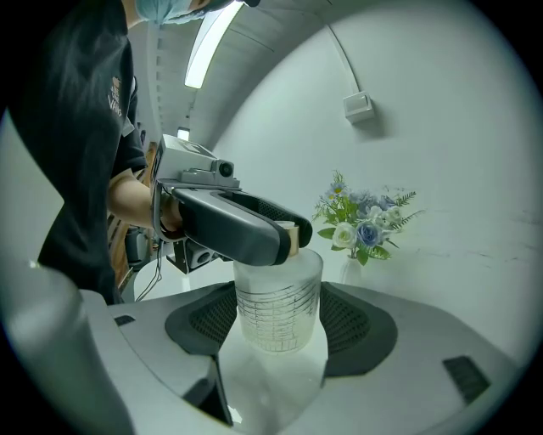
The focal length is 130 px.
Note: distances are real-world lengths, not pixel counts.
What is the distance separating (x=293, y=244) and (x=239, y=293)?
0.171 feet

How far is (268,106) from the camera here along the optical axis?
2.519 feet

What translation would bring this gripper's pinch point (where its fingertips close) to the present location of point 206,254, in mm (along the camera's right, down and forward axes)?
(-70, -10, 30)

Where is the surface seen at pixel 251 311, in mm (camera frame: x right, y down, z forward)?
(-14, 63, 75)

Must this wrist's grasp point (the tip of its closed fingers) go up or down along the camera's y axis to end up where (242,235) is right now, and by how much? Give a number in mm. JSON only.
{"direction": "up", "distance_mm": 43}

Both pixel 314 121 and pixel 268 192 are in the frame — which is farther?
pixel 268 192

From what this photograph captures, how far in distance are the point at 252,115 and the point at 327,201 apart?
117.0cm

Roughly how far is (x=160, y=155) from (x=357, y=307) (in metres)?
0.19

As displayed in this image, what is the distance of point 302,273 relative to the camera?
0.244ft

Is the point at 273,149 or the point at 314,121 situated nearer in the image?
the point at 314,121

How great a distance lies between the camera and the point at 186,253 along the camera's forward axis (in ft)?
0.41

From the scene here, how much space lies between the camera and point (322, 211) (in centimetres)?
31.7

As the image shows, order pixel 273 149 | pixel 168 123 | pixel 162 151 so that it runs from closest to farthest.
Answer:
pixel 162 151 → pixel 273 149 → pixel 168 123

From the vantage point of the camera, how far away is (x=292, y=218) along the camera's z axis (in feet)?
0.38

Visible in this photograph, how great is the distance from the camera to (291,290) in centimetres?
7.0

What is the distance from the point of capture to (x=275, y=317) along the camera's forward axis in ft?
0.23

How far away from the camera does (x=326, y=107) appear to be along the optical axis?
414mm

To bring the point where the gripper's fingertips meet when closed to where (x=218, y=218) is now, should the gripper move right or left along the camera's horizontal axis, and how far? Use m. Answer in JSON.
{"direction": "left", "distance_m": 0.026}

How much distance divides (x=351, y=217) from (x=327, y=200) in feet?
0.22

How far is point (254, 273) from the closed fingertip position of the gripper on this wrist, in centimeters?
3.7

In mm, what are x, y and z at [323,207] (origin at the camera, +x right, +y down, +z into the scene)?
(131, -25, 311)

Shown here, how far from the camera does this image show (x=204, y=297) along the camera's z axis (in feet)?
0.21

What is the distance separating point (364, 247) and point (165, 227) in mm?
266

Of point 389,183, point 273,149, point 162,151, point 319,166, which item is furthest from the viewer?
point 273,149

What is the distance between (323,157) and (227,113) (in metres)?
2.16

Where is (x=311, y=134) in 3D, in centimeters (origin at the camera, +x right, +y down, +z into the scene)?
(17.2, -36.1, 48.7)
